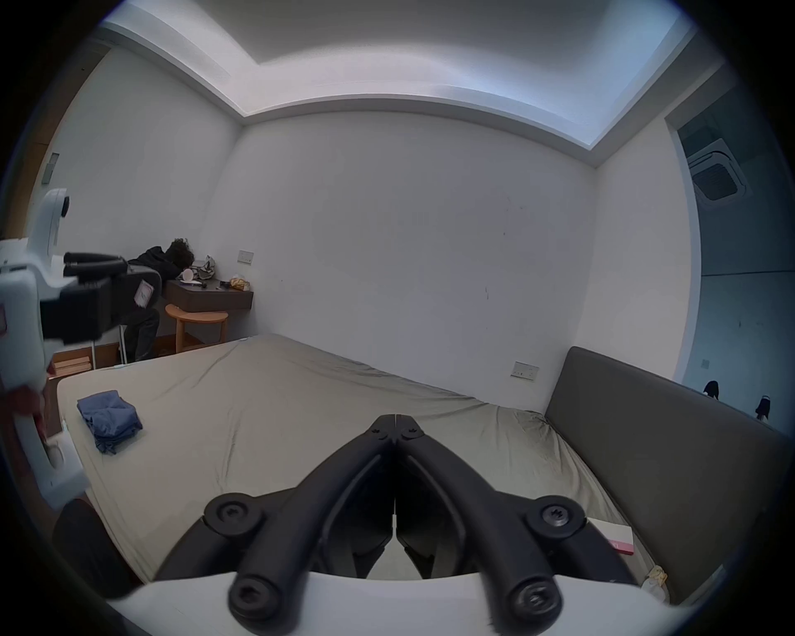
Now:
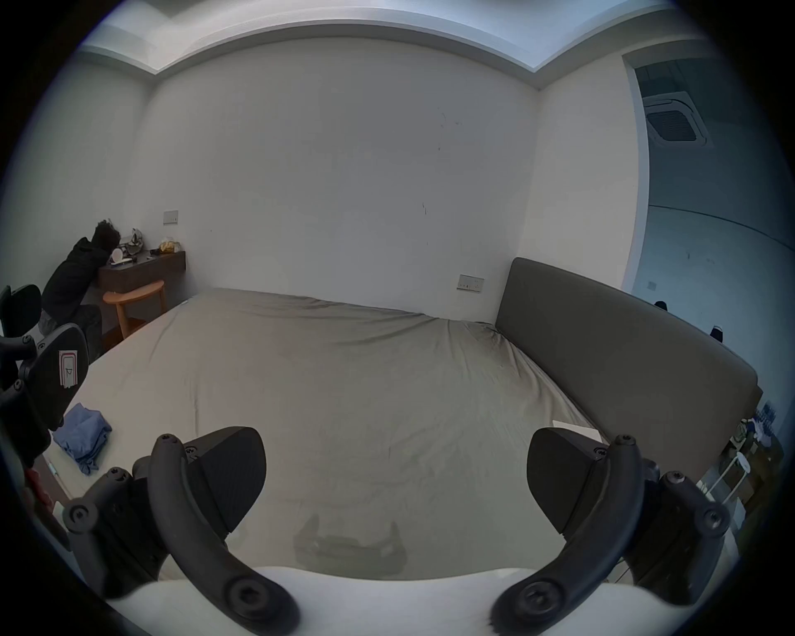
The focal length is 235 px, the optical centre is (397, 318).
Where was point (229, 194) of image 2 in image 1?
[304, 250]
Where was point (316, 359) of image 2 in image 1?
[361, 427]
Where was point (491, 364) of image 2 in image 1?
[535, 457]
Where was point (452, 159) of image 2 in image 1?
[516, 244]
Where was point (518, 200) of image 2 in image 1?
[577, 287]
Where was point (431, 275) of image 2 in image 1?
[487, 360]
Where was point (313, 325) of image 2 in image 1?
[364, 393]
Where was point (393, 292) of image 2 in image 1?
[447, 372]
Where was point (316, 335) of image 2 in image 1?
[365, 403]
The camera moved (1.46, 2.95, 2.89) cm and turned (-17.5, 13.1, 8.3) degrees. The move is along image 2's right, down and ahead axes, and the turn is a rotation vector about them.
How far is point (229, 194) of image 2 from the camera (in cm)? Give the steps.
Match in image 1: (304, 250)
Lens distortion: too large to triangulate
Depth ≈ 109.6 cm
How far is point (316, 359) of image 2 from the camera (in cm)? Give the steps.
Match in image 1: (361, 427)
Lens distortion: too large to triangulate
Depth ≈ 83.2 cm
